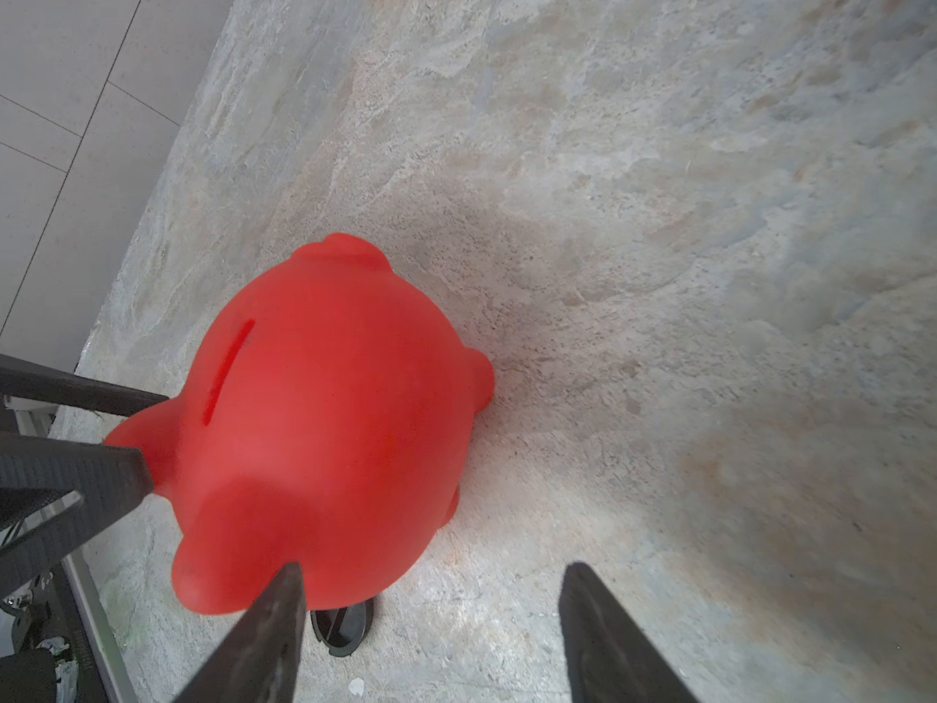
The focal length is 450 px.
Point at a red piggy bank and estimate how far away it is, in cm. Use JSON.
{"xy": [307, 444], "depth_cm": 12.0}
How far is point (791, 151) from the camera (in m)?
0.159
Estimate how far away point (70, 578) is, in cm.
36.6
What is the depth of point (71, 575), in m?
0.365
